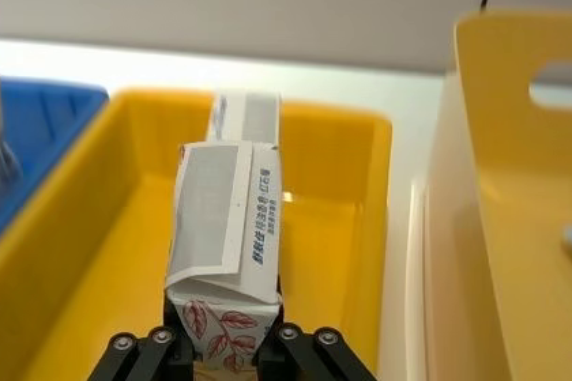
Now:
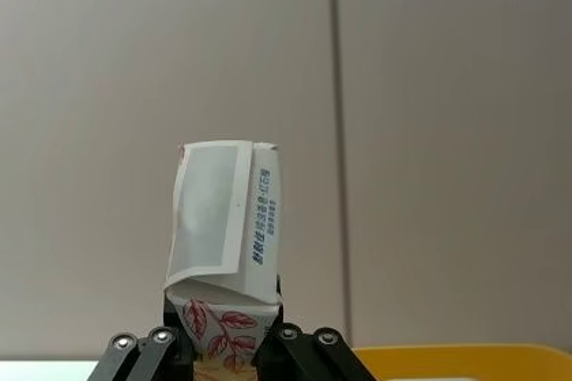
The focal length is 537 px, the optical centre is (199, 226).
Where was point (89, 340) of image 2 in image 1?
[151, 25]
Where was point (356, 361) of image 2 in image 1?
on the gripper
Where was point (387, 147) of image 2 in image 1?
out of view
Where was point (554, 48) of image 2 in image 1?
out of view
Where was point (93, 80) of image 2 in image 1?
out of view
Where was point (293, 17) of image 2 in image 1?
out of view
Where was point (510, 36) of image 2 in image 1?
out of view
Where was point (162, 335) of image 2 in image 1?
on the gripper
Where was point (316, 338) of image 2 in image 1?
on the gripper
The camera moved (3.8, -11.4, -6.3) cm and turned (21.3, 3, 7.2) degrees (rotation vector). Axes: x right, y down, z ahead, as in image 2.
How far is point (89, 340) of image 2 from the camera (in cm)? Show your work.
In image 1: (151, 25)
Lens distortion: small
With the camera's turn undone = (151, 25) rotated by (-21.3, -3, -7.2) degrees = (115, 241)
Parallax in y = 241 - 340 = -99 px
Pixels from centre = 241 - 226 = 15 px
Depth = (focal length * move down - pixels from centre * move ahead) / parallax = (537 * (-11.4) - 15 * (-6.3)) / (-99) = (-6121.8 - (-94.5)) / (-99) = -6027.3 / (-99) = 60.9 cm
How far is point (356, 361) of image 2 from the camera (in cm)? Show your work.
In image 1: it moves with the camera, so can't triangulate
Depth by eye ≈ 14.8 cm
